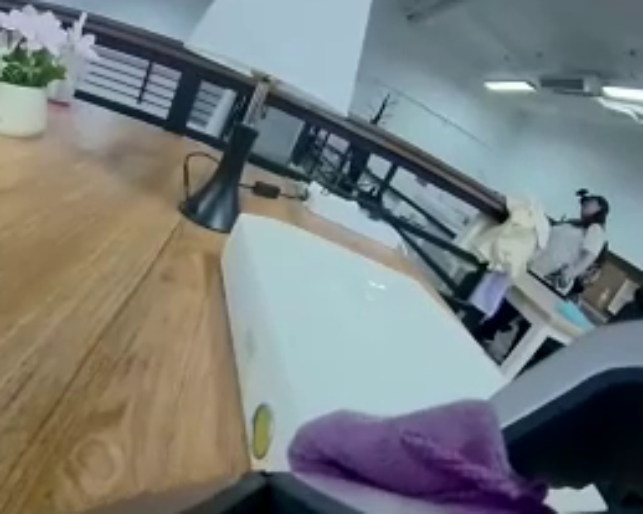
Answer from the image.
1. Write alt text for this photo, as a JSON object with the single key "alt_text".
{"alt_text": "Tilted view of a wooden table with a lamp, a white box-like object and potted flowers, with a person in the background"}
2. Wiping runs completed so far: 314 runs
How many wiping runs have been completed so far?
314 runs
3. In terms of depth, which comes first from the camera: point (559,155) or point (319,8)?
Point (319,8), by the look of it.
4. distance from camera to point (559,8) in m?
About 3.45 metres from the camera.
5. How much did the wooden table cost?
I can't tell the table's price from a photo.
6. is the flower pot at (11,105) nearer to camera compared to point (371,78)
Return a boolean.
True
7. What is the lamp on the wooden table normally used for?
Giving light
